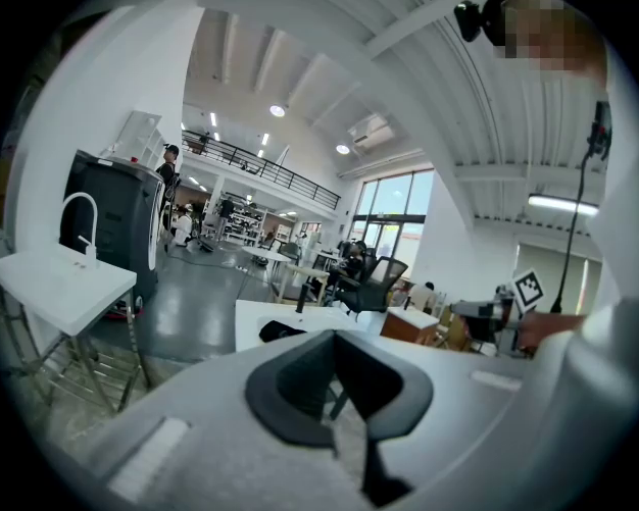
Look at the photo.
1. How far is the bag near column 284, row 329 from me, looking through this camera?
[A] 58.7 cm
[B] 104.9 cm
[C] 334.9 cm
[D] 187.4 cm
A
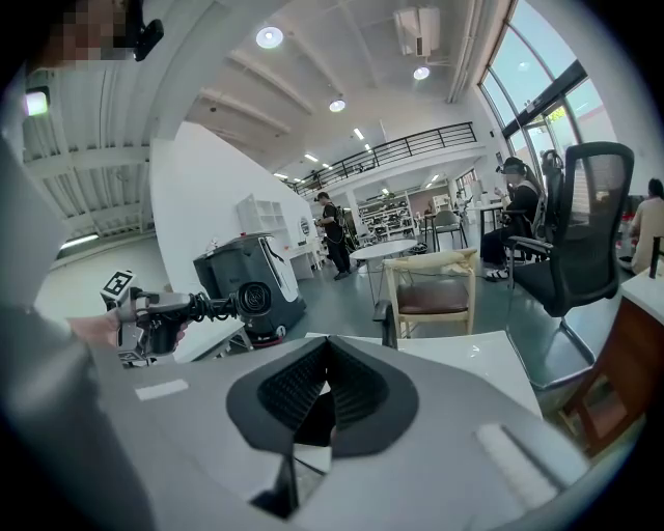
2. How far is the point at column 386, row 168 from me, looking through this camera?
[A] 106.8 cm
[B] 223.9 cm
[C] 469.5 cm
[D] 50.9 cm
C
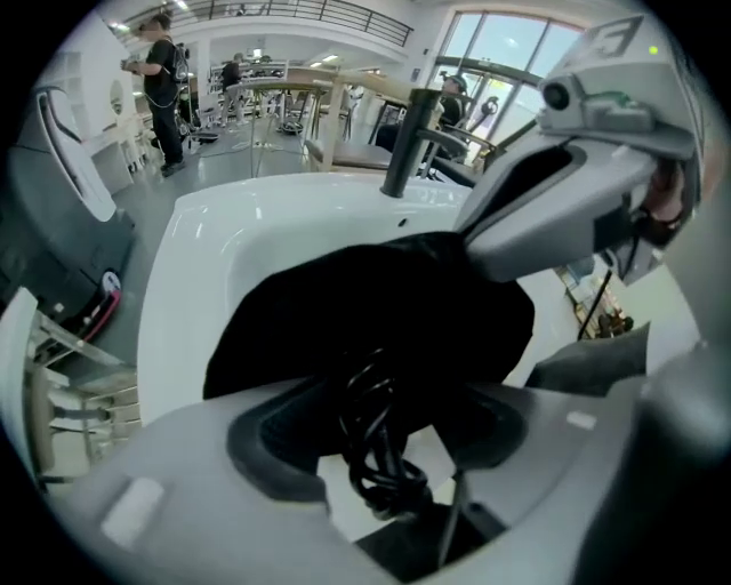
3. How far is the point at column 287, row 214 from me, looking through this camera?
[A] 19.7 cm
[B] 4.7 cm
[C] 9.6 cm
A
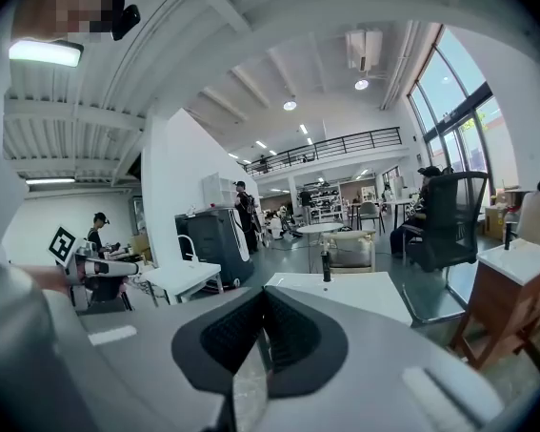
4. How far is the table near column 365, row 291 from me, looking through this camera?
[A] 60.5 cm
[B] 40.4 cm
A
